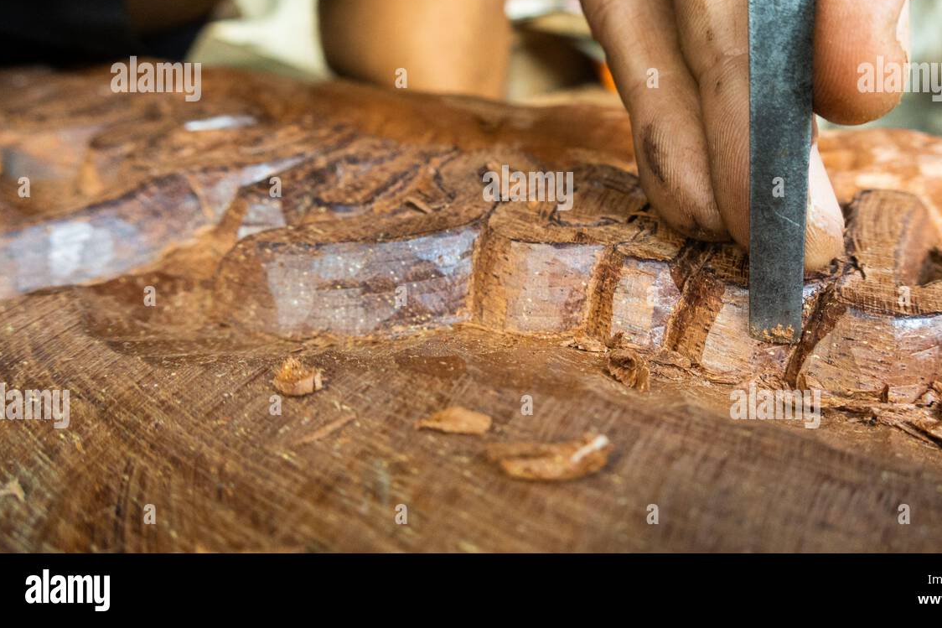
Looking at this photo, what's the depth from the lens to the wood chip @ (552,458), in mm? 255 millimeters
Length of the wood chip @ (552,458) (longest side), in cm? 2.5 centimeters
